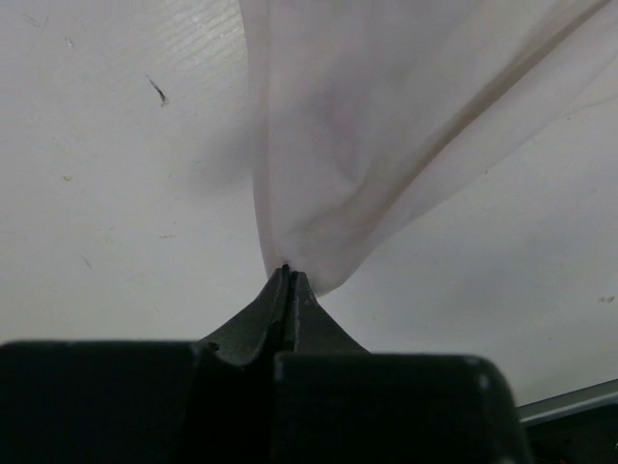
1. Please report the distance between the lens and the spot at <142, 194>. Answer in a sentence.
The spot at <142, 194> has a depth from the camera of 19.7 centimeters.
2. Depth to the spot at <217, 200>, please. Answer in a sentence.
From the viewpoint of this photo, the spot at <217, 200> is 19.8 centimeters away.
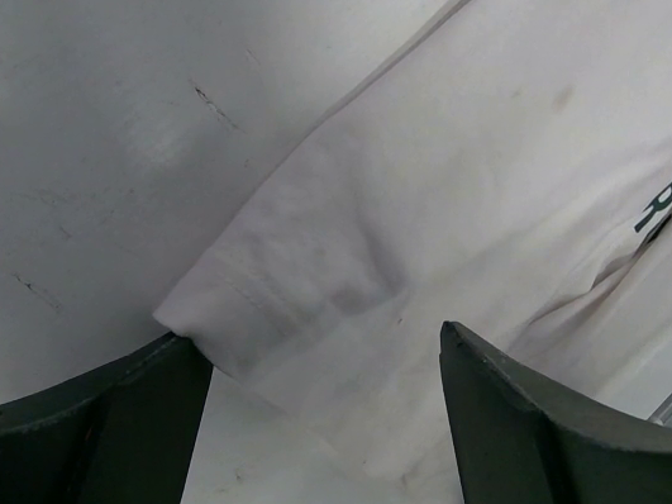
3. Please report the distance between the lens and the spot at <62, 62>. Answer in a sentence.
The spot at <62, 62> has a depth from the camera of 10.9 centimeters.
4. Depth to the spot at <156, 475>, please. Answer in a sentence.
From the viewpoint of this photo, the spot at <156, 475> is 10.6 centimeters away.
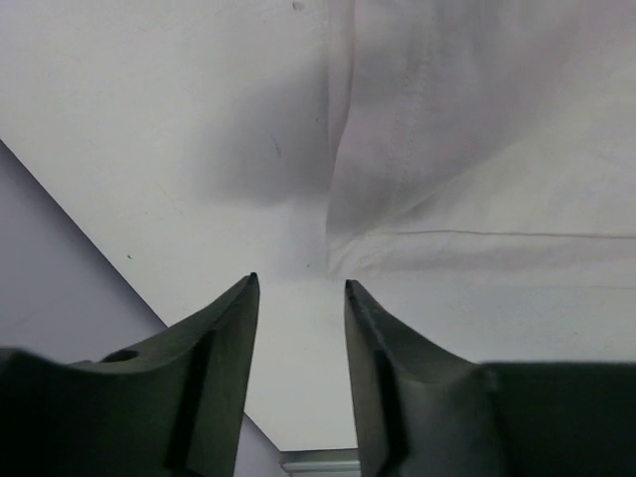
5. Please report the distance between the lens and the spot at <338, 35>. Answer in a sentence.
The spot at <338, 35> has a depth from the camera of 13.2 centimeters.
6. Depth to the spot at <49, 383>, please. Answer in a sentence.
From the viewpoint of this photo, the spot at <49, 383> is 3.9 centimeters away.
